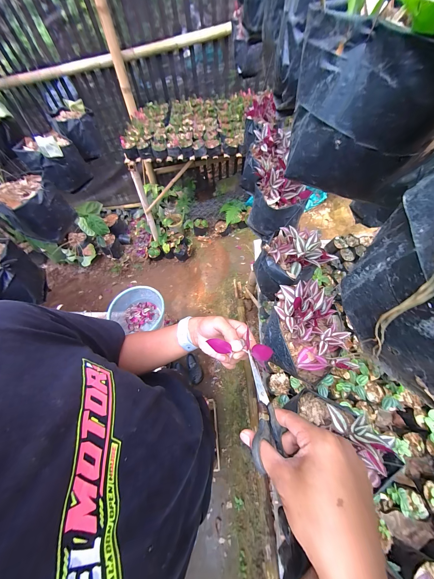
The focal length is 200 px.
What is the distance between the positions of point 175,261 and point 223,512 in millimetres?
2155

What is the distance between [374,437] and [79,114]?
46.83 inches

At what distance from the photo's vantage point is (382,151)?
0.538ft

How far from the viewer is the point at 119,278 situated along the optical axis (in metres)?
2.28

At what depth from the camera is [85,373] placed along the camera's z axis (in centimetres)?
23.3

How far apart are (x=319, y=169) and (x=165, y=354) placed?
1.271ft

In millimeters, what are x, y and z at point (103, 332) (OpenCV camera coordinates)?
(-212, 81, 379)

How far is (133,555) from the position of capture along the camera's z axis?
0.578 ft

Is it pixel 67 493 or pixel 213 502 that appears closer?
pixel 67 493

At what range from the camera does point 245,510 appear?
131.2 cm

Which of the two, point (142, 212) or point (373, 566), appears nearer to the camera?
point (373, 566)

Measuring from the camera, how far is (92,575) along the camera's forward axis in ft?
0.49

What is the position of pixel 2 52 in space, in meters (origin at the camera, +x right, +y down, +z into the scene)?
(-1.539, -1.698, 1.449)

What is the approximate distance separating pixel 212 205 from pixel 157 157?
0.94 metres

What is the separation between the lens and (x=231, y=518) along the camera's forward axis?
134.3 centimetres

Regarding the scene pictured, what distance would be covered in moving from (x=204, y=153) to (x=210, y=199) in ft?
2.77

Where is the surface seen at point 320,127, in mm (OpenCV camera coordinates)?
(93, -146, 181)

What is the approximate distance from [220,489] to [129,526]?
174.2 centimetres

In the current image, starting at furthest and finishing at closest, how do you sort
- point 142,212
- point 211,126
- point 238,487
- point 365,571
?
point 142,212 > point 211,126 > point 238,487 > point 365,571

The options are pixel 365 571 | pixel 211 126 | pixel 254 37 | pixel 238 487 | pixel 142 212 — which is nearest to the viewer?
pixel 365 571

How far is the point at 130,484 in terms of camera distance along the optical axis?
0.20 metres

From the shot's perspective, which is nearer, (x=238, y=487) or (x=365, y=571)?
(x=365, y=571)

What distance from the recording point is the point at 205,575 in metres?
1.24
